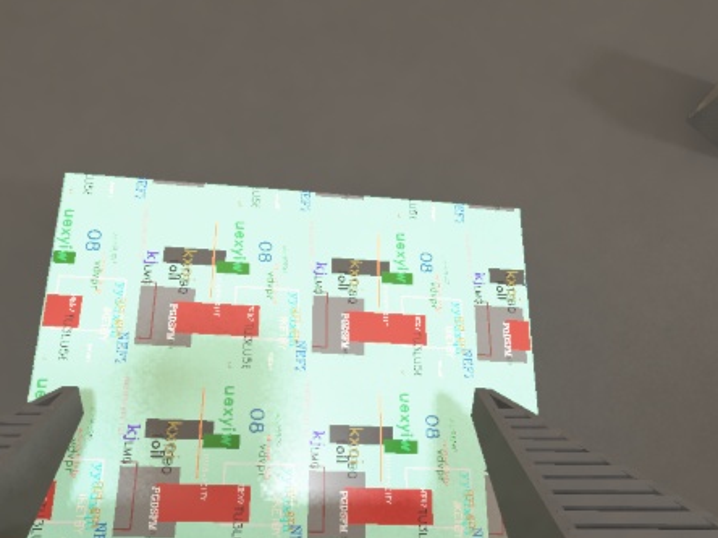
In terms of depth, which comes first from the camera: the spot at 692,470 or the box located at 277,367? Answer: the box located at 277,367
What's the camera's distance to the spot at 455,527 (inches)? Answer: 6.9 in
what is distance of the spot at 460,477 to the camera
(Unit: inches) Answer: 7.1 in
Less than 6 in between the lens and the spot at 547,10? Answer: no
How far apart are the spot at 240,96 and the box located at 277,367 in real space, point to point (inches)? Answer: 5.0 in
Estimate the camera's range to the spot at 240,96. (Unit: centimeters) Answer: 24.6 cm
